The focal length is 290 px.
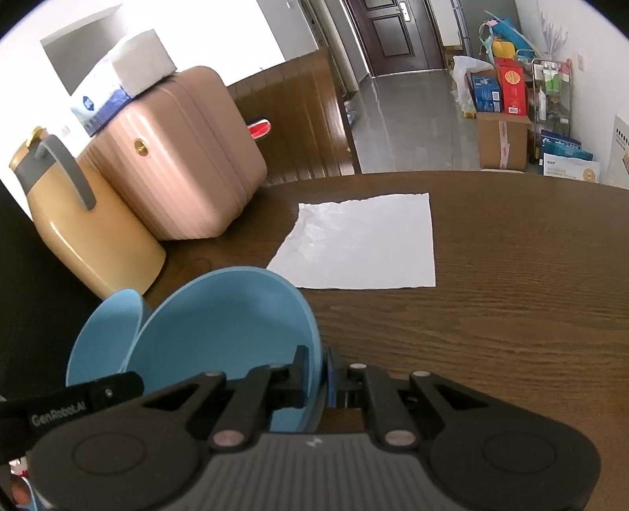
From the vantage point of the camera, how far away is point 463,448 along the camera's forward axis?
0.05 metres

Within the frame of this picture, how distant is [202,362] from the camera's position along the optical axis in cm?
19.9

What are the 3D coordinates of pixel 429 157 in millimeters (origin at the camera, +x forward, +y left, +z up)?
(1799, -806, 896)

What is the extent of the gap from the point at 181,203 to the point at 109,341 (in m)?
0.20

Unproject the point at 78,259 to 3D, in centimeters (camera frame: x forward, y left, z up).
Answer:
(32.4, 34.6, 3.7)

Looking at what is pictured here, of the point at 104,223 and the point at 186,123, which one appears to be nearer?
the point at 186,123

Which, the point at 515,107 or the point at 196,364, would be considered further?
the point at 515,107

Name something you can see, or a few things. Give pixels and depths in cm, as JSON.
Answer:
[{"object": "table", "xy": [491, 315], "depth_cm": 20.2}]

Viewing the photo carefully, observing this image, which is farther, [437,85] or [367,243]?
[437,85]

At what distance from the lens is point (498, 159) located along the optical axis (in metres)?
1.37

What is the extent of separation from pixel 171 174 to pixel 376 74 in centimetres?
466.1

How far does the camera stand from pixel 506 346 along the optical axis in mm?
182

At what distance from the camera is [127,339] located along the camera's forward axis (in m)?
0.31

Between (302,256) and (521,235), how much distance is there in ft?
0.76

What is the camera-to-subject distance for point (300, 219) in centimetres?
35.5

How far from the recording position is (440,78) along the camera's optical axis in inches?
113.47

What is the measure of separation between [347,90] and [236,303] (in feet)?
13.69

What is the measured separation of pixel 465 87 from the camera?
1.37 m
